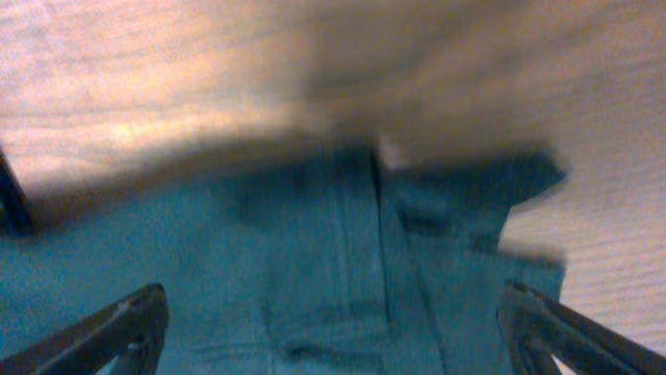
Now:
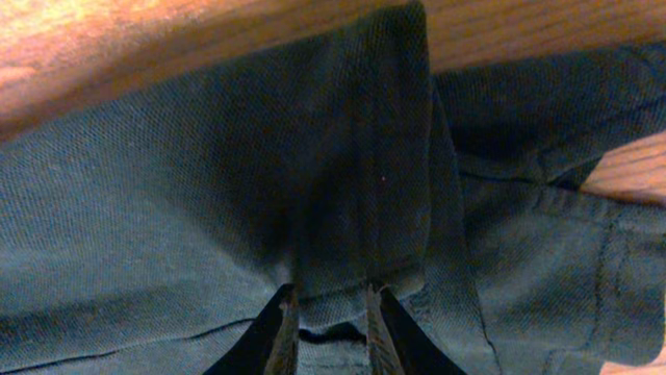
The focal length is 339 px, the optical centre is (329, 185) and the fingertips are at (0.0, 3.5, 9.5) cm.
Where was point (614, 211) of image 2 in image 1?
[521, 269]
